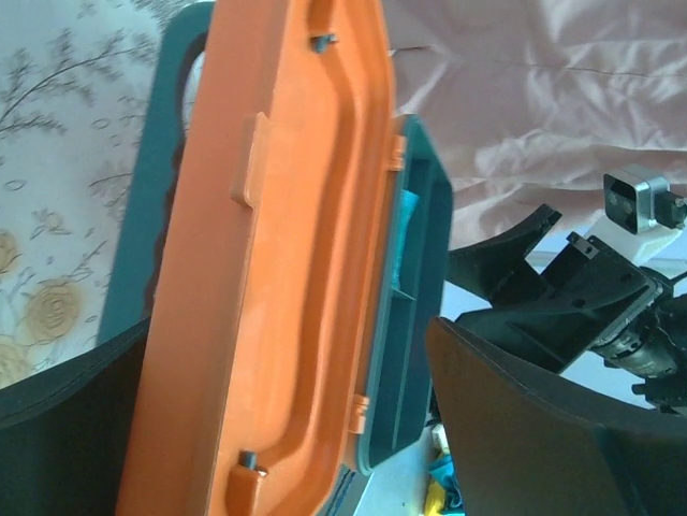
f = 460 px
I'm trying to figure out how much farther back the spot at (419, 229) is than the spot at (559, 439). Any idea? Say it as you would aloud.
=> Twenty-six centimetres
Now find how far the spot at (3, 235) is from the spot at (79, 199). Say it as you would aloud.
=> Four centimetres
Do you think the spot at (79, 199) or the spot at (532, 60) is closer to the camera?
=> The spot at (79, 199)
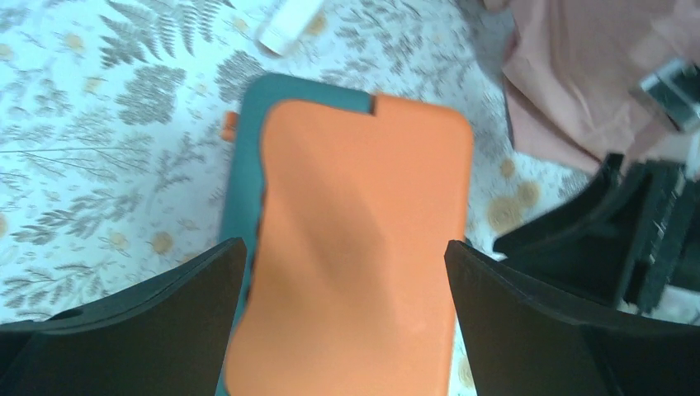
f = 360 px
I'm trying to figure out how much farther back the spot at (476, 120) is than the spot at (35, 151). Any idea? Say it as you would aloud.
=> Nine centimetres
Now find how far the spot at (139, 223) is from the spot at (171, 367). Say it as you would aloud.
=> Twenty-nine centimetres
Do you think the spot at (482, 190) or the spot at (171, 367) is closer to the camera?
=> The spot at (171, 367)
